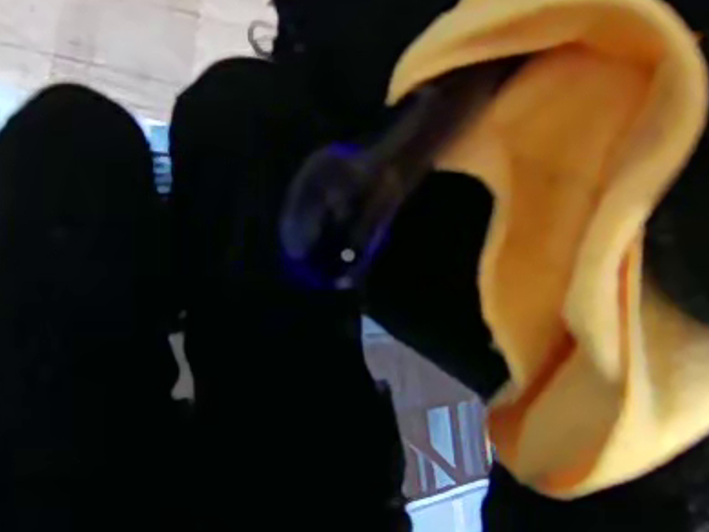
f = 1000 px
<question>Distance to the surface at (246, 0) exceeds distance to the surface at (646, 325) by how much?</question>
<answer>around 213 mm</answer>
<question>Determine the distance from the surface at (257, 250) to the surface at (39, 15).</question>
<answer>around 250 mm</answer>
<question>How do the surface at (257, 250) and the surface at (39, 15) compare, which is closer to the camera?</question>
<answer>the surface at (257, 250)</answer>
